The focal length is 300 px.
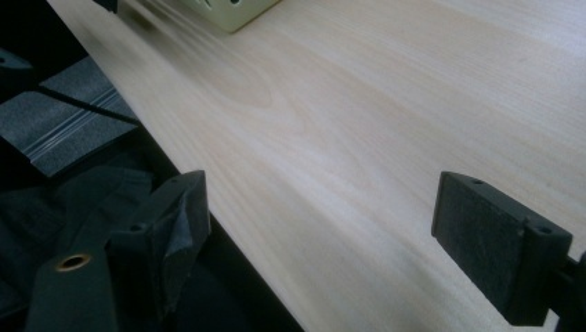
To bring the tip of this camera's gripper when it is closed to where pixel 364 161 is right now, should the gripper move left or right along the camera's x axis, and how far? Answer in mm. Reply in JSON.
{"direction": "right", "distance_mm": 26}

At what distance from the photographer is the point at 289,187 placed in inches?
5.78

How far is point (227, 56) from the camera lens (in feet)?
0.671

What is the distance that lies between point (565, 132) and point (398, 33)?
101mm

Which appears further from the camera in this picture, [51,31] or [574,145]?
[51,31]

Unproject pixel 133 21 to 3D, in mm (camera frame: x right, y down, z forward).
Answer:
(-133, -122, 250)

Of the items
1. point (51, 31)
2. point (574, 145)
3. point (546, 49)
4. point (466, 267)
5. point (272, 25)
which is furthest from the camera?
point (51, 31)

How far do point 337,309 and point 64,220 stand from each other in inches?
10.59

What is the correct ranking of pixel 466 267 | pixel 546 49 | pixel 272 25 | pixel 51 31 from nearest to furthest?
pixel 466 267 < pixel 546 49 < pixel 272 25 < pixel 51 31

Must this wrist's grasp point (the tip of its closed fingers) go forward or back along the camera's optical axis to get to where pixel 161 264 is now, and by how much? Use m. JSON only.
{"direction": "back", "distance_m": 0.046}

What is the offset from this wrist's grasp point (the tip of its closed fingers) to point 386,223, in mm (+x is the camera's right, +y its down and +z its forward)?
(32, 16, 17)

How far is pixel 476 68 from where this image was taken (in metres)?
0.162

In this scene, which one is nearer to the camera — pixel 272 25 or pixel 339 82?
pixel 339 82

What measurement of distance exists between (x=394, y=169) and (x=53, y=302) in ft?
0.423

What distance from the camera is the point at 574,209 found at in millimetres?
119

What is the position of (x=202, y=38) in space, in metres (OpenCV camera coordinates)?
(-0.066, -0.095, 0.220)

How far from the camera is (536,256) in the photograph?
2.46 inches

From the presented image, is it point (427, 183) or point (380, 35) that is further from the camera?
point (380, 35)

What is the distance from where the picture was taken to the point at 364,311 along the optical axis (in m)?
0.115

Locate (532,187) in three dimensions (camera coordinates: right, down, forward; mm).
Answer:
(102, 9, 126)

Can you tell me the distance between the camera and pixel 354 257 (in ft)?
0.411

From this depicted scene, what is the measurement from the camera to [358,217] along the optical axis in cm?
13.3

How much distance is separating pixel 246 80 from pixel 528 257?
165mm

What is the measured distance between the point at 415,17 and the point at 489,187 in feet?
0.491

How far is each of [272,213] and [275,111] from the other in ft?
0.203

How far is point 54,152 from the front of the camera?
3.824 ft

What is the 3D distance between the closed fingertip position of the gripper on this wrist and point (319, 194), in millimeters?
31
